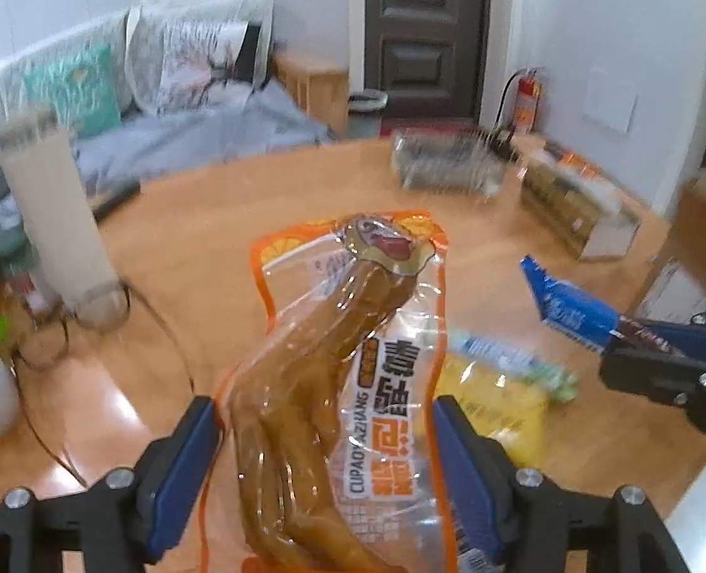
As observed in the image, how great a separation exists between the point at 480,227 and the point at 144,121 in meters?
1.29

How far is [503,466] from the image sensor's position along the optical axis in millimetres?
81

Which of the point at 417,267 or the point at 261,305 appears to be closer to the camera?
the point at 417,267

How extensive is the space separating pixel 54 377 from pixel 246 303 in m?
0.20

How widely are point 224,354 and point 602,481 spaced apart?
317mm

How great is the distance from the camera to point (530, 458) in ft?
0.71

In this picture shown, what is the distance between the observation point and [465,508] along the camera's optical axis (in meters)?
0.08

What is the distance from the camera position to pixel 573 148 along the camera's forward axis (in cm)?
183.5

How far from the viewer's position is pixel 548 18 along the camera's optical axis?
160.3 centimetres

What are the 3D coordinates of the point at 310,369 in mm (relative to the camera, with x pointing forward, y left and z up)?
(111, 12, -25)

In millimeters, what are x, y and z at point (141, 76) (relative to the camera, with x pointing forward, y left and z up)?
(1187, 816, 849)

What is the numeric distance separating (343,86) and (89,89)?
953 millimetres

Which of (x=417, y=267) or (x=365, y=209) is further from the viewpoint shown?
(x=365, y=209)

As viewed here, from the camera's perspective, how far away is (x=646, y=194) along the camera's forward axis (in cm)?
146.0

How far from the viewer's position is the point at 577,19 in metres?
1.43

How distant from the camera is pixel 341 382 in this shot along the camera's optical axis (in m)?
0.11

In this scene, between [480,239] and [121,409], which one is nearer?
[121,409]

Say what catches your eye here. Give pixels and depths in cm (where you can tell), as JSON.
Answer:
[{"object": "small box", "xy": [577, 210], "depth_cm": 40.6}, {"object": "glass tray", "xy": [445, 163]}, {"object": "wooden table", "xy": [213, 203], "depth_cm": 48.6}, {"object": "tall cream flask", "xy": [54, 216], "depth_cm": 24.8}]
